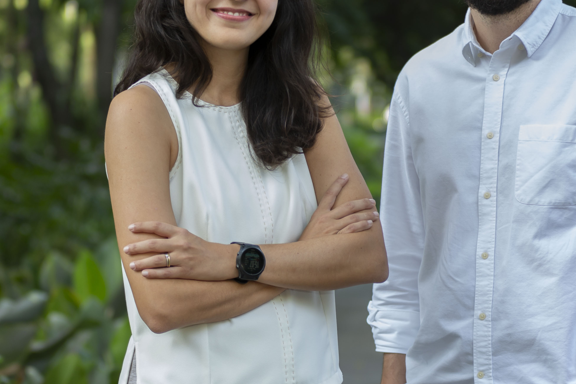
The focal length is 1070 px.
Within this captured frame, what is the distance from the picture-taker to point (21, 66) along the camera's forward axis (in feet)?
71.3

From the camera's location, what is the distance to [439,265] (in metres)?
2.18

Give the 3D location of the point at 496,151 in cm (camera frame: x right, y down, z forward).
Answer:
(41, -8, 208)

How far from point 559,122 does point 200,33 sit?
2.29ft

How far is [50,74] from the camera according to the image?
474 inches

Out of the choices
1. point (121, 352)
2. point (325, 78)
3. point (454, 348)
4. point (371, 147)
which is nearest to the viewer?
point (454, 348)

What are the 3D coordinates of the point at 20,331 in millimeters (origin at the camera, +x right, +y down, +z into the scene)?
(-1029, 539, 4237)

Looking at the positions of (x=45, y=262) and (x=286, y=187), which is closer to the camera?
(x=286, y=187)

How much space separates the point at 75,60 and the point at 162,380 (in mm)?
18623

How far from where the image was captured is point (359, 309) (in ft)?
32.2

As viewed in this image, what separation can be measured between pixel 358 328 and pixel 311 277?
6.97 metres

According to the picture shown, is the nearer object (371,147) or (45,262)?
(45,262)

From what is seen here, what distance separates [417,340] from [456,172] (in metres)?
0.36

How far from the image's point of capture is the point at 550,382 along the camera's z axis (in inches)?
77.6

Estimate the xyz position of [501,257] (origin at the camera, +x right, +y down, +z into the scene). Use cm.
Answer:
(42, 13, 205)

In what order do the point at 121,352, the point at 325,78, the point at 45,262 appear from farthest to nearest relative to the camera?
the point at 45,262 > the point at 121,352 > the point at 325,78

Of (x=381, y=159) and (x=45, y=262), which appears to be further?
(x=381, y=159)

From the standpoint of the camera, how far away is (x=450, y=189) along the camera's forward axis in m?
2.17

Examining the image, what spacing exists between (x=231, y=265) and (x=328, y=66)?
0.83 metres

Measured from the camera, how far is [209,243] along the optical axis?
1767 millimetres

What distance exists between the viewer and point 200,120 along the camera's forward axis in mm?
1865

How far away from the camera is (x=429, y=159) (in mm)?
2208

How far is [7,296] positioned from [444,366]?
4.46 m
